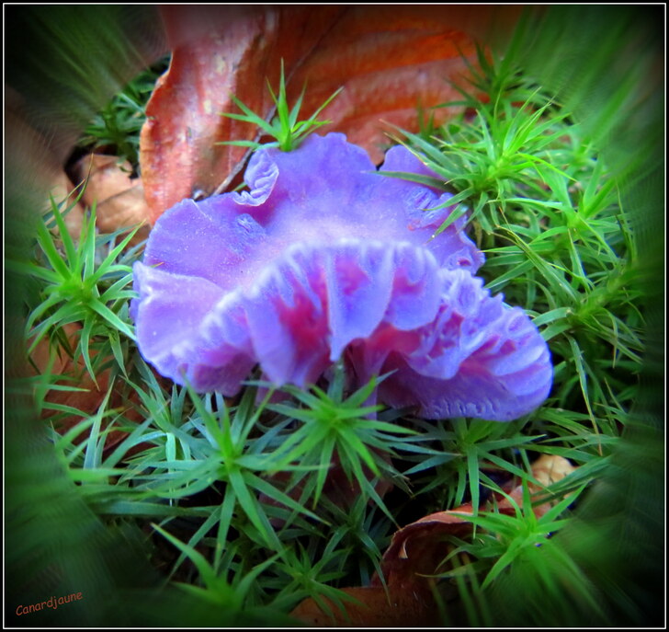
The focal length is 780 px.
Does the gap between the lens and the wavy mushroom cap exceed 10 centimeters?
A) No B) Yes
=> A
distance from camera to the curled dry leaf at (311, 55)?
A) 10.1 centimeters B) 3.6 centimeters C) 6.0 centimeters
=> A
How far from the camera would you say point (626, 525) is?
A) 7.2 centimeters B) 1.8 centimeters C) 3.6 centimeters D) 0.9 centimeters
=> A
